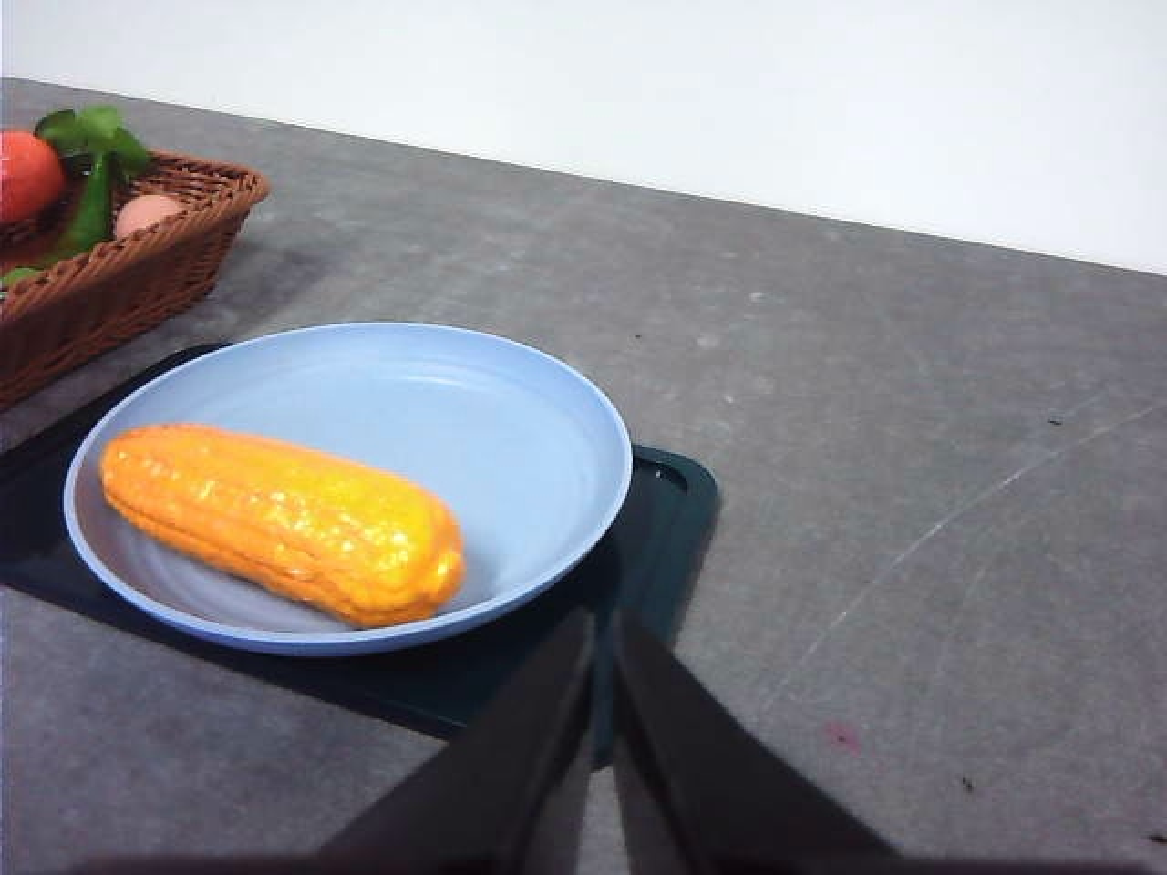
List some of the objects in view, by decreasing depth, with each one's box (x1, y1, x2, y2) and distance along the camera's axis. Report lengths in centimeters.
1. green pepper: [0, 106, 150, 286], 45.9 cm
2. red tomato: [0, 131, 66, 224], 44.6 cm
3. brown egg: [115, 193, 182, 239], 43.2 cm
4. brown wicker basket: [0, 151, 268, 410], 34.9 cm
5. light blue plate: [64, 323, 633, 656], 34.6 cm
6. black tray: [0, 345, 717, 762], 30.3 cm
7. yellow corn cob: [100, 423, 465, 627], 24.3 cm

